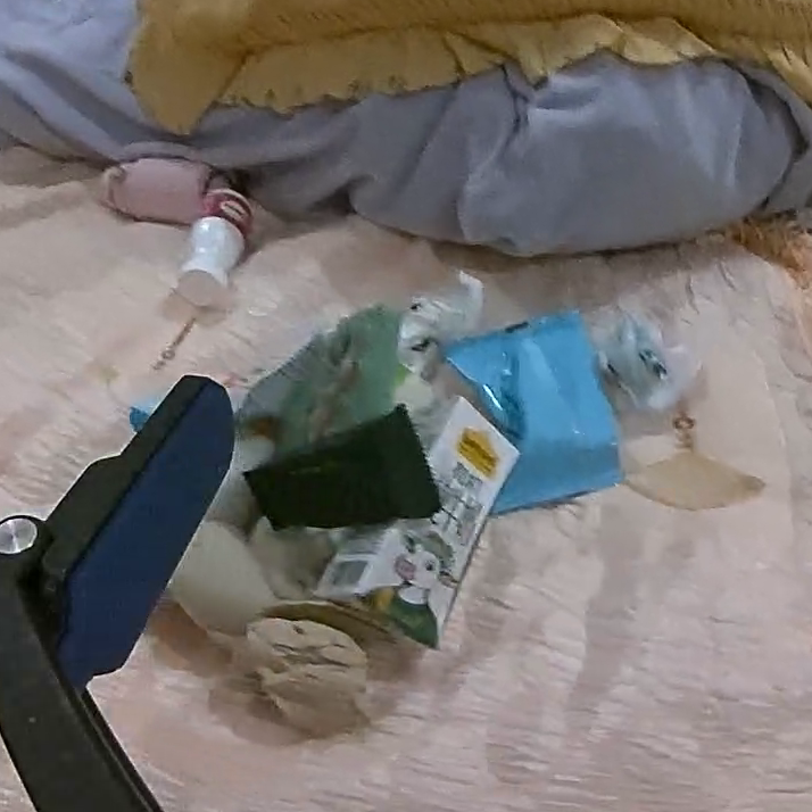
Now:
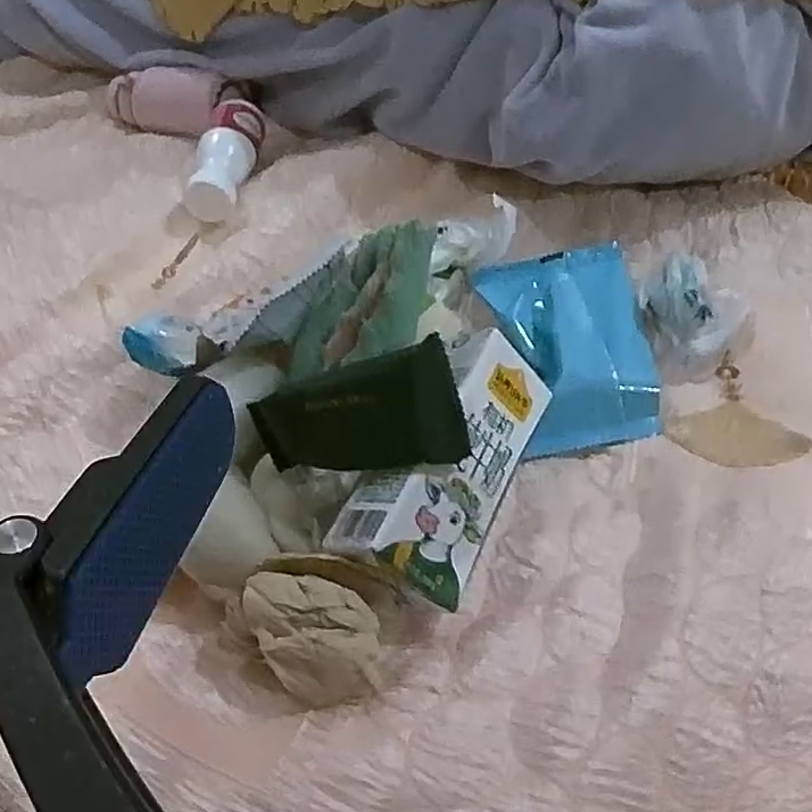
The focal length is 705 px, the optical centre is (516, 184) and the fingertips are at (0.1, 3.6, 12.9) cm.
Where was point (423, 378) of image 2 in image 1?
[394, 443]
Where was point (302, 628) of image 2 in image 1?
[298, 664]
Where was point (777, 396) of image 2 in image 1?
[730, 442]
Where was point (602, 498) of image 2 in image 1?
[568, 543]
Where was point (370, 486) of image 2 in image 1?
[353, 540]
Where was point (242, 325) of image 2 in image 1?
[237, 402]
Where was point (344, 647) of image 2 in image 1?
[335, 680]
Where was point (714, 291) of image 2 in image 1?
[668, 349]
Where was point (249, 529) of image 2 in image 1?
[249, 580]
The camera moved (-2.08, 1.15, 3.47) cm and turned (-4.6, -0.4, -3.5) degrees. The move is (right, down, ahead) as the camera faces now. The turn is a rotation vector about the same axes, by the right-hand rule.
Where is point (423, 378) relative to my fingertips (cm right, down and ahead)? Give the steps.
Match in image 1: (394, 443)
Lens distortion: too large to triangulate
Depth by eye ~ 24.8 cm
Right of the camera ~ -3.4 cm
Down from the camera ~ 7.0 cm
Offset = (right, down, depth) - fingertips = (-3.4, 7.0, 24.8) - (0.1, 3.6, 12.9) = (-3.5, 3.4, 11.9) cm
Would closing now pinch that exact spot? no
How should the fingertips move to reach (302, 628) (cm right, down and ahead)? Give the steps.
Match in image 1: (298, 664)
Lens distortion: too large to triangulate
Depth by eye ~ 20.2 cm
Right of the camera ~ -7.5 cm
Down from the camera ~ 15.5 cm
Offset = (right, down, depth) - fingertips = (-7.5, 15.5, 20.2) - (0.1, 3.6, 12.9) = (-7.6, 11.9, 7.3) cm
Would closing now pinch that exact spot? no
